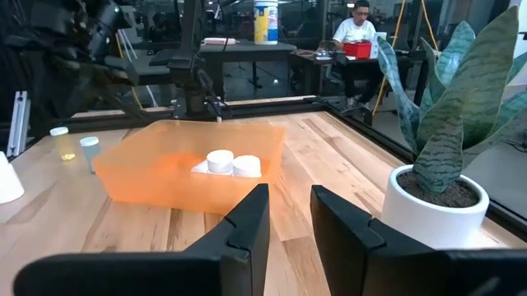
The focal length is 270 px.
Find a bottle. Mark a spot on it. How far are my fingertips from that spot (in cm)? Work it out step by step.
Where the fingertips would meet: pixel (294, 195), depth ≈ 10.9 cm
Bottle: pixel (59, 134), depth ≈ 48.9 cm
Forward = object depth − fingertip depth = 48.9 − 10.9 = 38.0 cm
Right of the fingertips ≈ -39.6 cm
Down from the fingertips ≈ -4.7 cm
Total distance = √(forward² + right² + down²) = √(38.0² + (-39.6)² + (-4.7)²) = 55.1 cm
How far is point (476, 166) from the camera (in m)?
2.267
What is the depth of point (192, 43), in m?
0.628
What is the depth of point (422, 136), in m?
0.265
